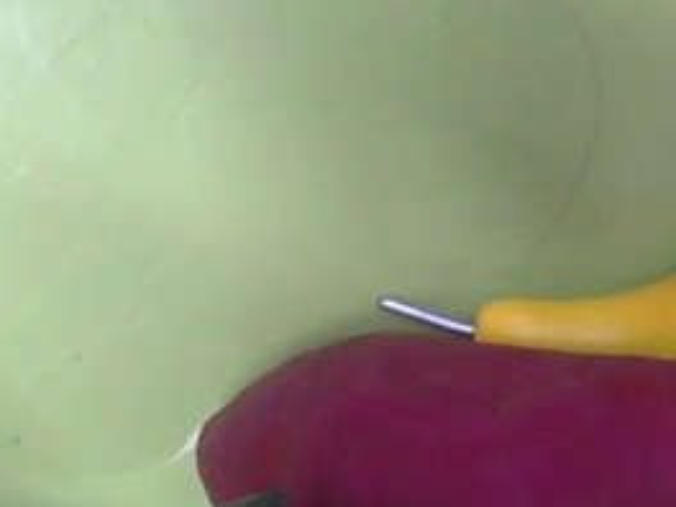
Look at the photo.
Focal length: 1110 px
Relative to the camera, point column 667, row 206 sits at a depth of 19.9 centimetres.
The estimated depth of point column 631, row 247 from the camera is 20.2 centimetres.
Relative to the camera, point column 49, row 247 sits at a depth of 20.0 centimetres.
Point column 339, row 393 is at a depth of 16.9 centimetres.
